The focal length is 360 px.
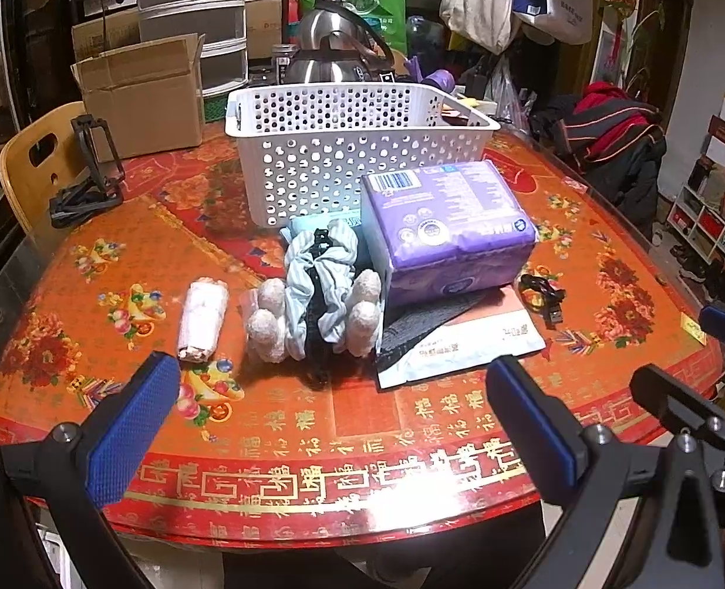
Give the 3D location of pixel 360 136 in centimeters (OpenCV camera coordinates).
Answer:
(-0.1, -14.9, 31.8)

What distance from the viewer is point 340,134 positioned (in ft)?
1.018

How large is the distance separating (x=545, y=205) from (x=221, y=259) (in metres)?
0.465

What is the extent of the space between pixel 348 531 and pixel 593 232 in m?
0.500

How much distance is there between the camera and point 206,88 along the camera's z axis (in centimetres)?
59.7

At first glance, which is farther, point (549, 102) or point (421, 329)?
point (549, 102)

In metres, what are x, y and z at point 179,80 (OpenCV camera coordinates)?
(-0.294, -0.341, 0.450)

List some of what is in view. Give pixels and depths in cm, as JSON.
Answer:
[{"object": "cardboard box", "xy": [143, 97], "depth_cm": 44.7}, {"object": "wooden chair", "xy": [31, 173], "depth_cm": 40.6}, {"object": "white perforated basket", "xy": [360, 156], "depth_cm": 33.6}, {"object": "white flat packet", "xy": [466, 347], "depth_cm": 27.9}, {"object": "dark cloth", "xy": [419, 326], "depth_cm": 27.7}, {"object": "kettle", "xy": [337, 50], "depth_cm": 51.1}]

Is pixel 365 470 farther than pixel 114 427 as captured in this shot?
Yes

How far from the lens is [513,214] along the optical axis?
0.255 metres

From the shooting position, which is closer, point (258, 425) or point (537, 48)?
point (258, 425)

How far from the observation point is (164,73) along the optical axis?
43.2 centimetres

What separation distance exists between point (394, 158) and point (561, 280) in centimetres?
23.7

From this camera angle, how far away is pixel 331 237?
27.4 cm

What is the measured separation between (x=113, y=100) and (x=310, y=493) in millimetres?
626

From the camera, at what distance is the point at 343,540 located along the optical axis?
7.41 inches

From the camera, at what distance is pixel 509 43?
2.596 feet

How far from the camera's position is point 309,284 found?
25.0cm
